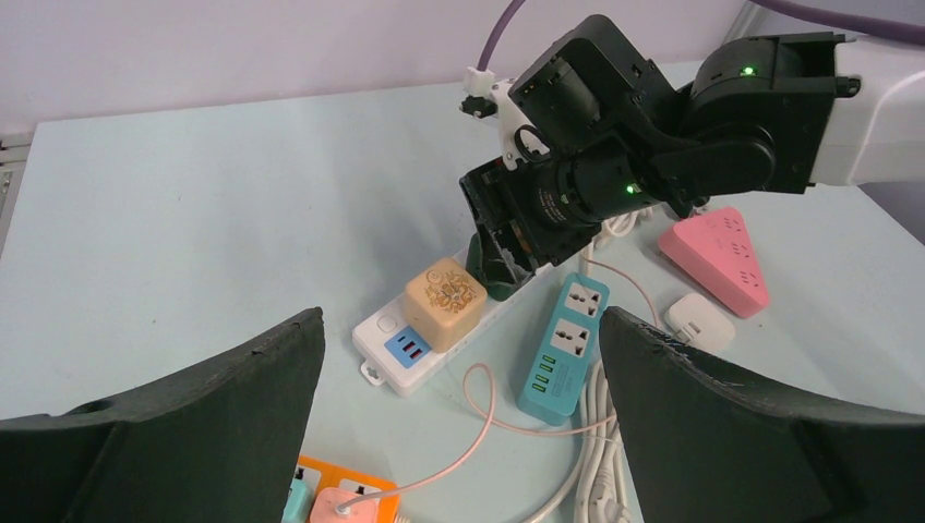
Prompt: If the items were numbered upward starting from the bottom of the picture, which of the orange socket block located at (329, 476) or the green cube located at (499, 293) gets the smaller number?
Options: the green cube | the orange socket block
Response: the orange socket block

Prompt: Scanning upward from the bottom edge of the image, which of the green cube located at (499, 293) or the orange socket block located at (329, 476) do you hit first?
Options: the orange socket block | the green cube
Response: the orange socket block

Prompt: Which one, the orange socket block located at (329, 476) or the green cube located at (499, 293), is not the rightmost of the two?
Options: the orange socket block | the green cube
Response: the orange socket block

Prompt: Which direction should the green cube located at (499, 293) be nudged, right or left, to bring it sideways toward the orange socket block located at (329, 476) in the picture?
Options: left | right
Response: left

